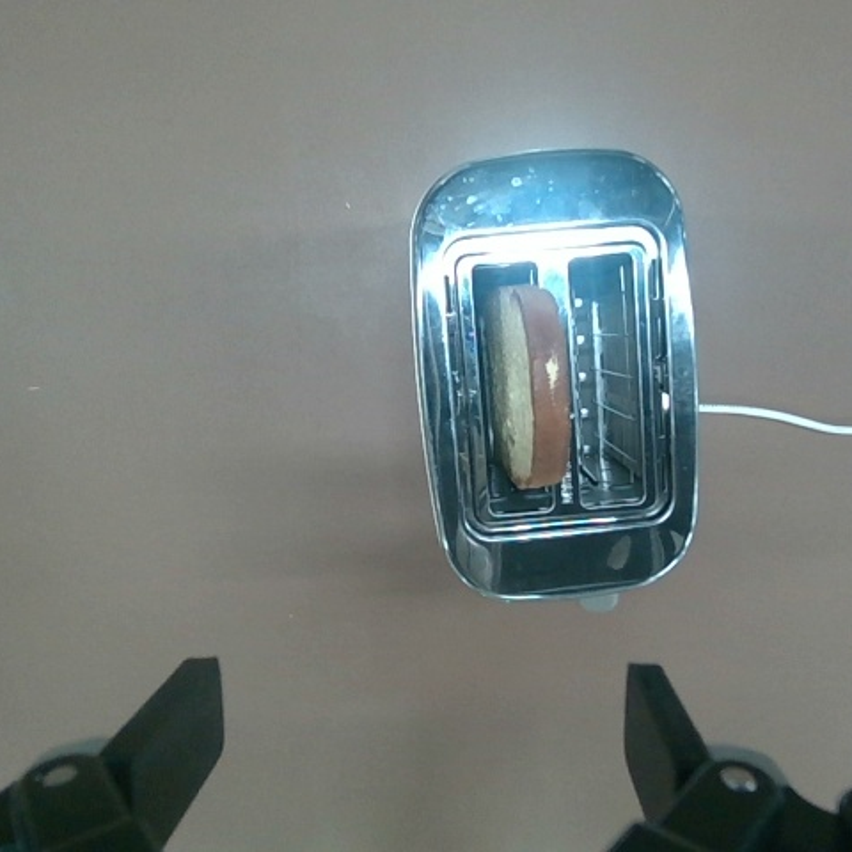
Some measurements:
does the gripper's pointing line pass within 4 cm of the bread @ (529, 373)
no
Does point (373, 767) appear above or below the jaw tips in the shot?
below
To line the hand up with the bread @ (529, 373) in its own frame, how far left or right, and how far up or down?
0.037 m right and 0.067 m up
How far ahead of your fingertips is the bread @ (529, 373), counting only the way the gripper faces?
about 0.171 m
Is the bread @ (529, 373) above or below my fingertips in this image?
above
